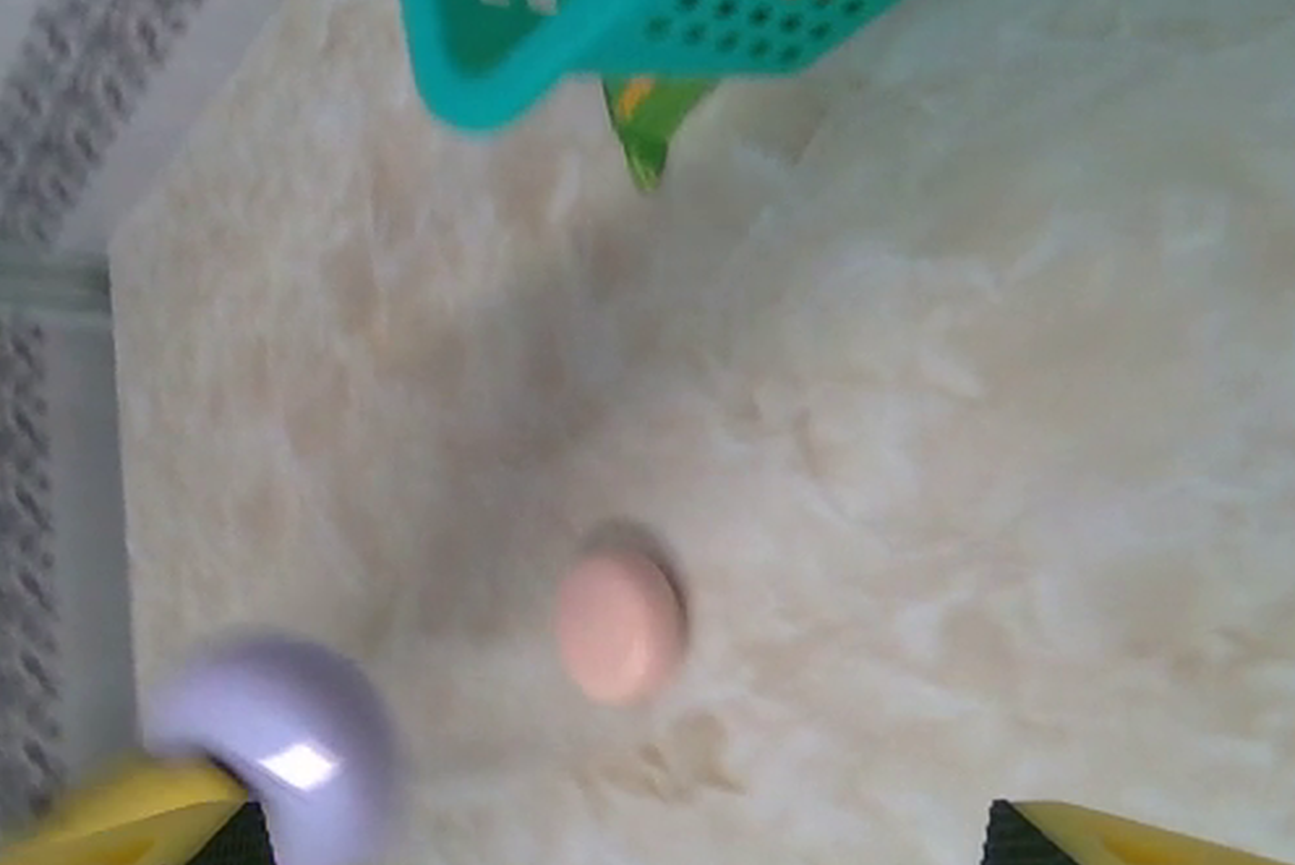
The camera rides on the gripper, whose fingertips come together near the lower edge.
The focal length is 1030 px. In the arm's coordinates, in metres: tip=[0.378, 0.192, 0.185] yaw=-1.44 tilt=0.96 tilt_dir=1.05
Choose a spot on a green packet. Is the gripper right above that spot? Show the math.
Green packet: pixel (651, 108)
Going straight down, the gripper lands at: (1263, 675)
Gap right in the picture ≈ -0.160 m
Gap up in the picture ≈ 0.165 m
Picture right, in the arm's axes = (cos(yaw), sin(yaw)) = (cos(-1.44), sin(-1.44)) = (0.130, -0.991)
Picture up, in the arm's axes = (-sin(yaw), cos(yaw)) = (0.991, 0.130)
Move = gap right × picture right + gap up × picture up = -0.160 × (0.130, -0.991) + 0.165 × (0.991, 0.130) = (0.143, 0.180) m
Goal = tip + move = (0.378, 0.192) + (0.143, 0.180) = (0.521, 0.372) m
Distance to move = √(0.143² + 0.180²) = 0.230 m
Lined up (within 0.02 m)? 0.230 ≥ 0.02, so no
